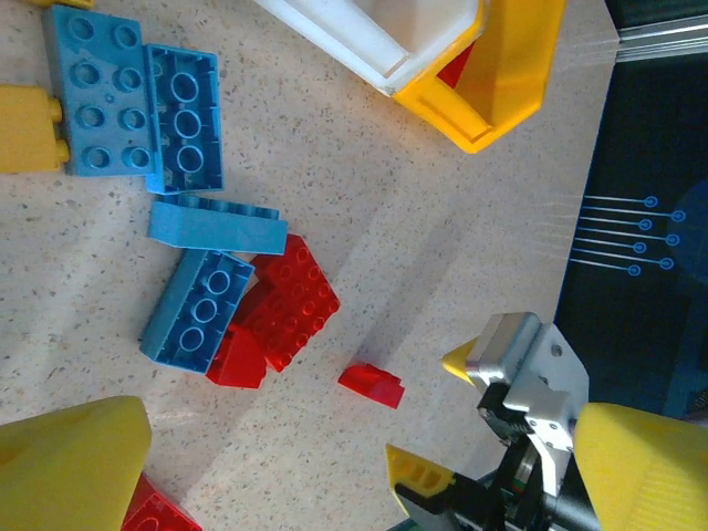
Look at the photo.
(1) If the small yellow plastic brick at <30, 148> were pushed sideways toward the image's middle, would it go left or right?
Solution: Right
(2) If you read the photo like a line of Hebrew text, does the small yellow plastic brick at <30, 148> come after or before the middle?
Solution: After
(3) If the gripper ignored the item closer to the image's top edge, which of the blue lego at <190, 221> or the blue brick at <190, 320> would it pick?
Solution: The blue brick
(4) Is the gripper's right side, from the camera's view, the side facing the blue lego at <190, 221>?
Solution: No
